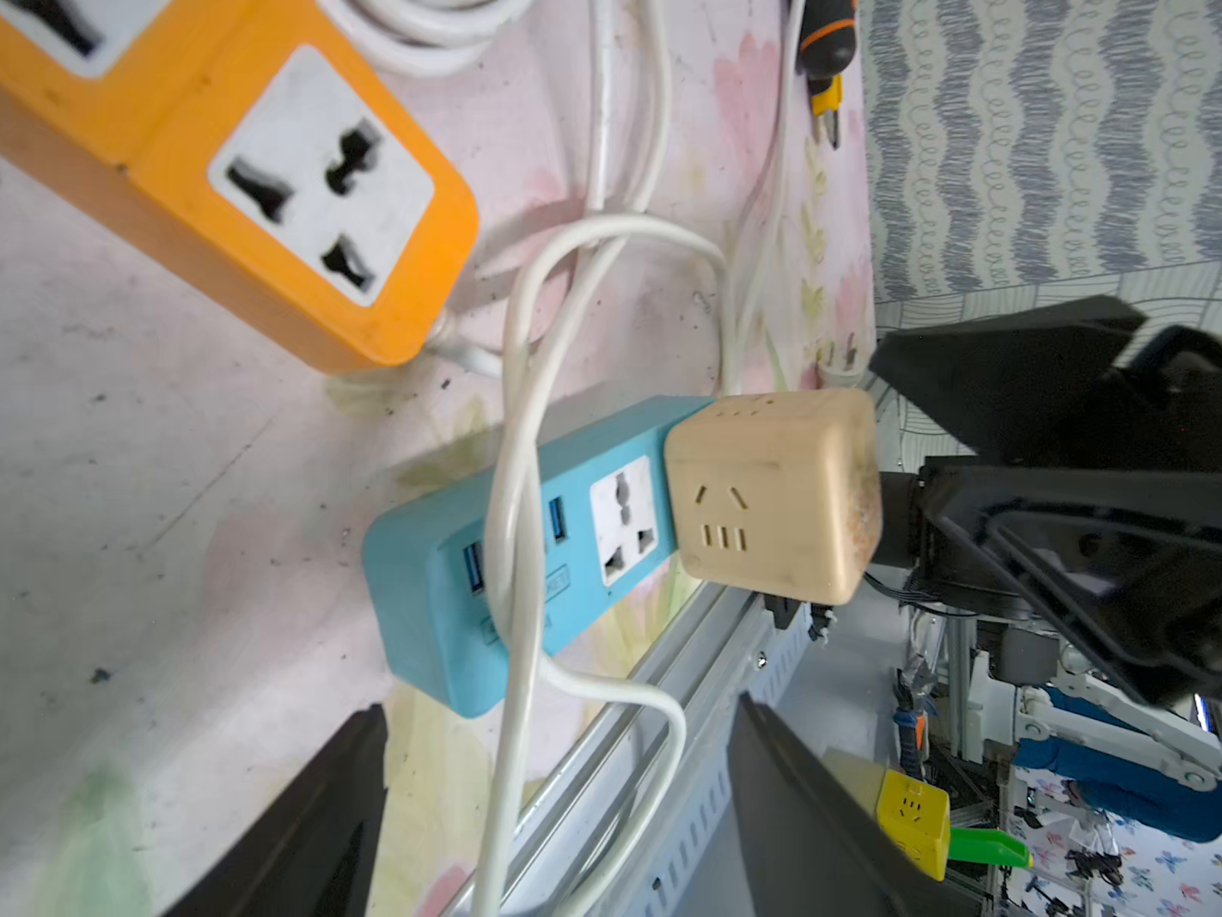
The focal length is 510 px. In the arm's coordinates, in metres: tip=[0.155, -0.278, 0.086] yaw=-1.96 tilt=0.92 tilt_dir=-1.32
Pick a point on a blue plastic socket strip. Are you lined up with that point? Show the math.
Blue plastic socket strip: at (426, 588)
Going straight down, the gripper lands at: (420, 665)
Gap right in the picture: about -0.003 m
Gap up in the picture: about 0.019 m
Picture right, in the arm's axes = (cos(yaw), sin(yaw)) = (cos(-1.96), sin(-1.96)) = (-0.379, -0.925)
Picture up, in the arm's axes = (-sin(yaw), cos(yaw)) = (0.925, -0.379)
Move = gap right * picture right + gap up * picture up = -0.003 * (-0.379, -0.925) + 0.019 * (0.925, -0.379) = (0.019, -0.004) m
Goal = tip + move = (0.155, -0.278) + (0.019, -0.004) = (0.174, -0.282) m
Length of the move = sqrt(0.019^2 + (-0.004)^2) = 0.019 m
Lined up (within 0.02 m)? 0.019 < 0.02, so yes
